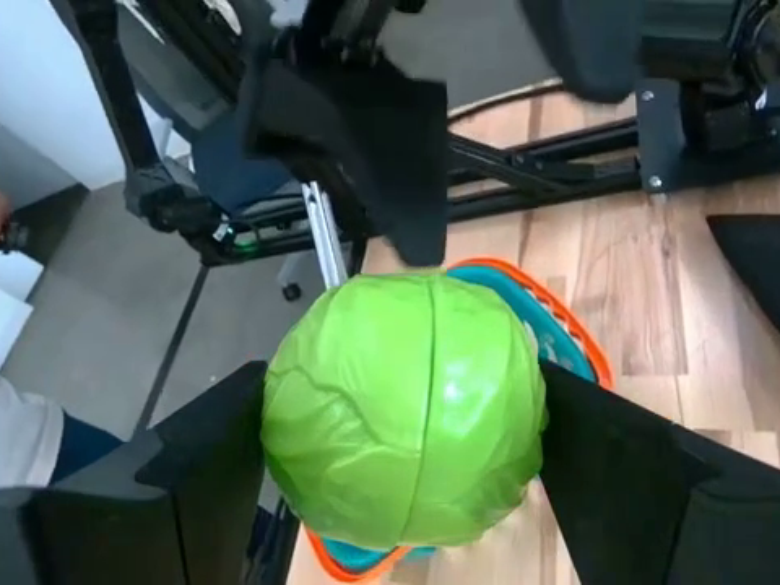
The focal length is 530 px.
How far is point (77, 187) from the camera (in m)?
3.85
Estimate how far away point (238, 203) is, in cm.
78.6
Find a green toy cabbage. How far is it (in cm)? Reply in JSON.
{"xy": [407, 408], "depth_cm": 8.2}
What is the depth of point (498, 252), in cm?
52.7
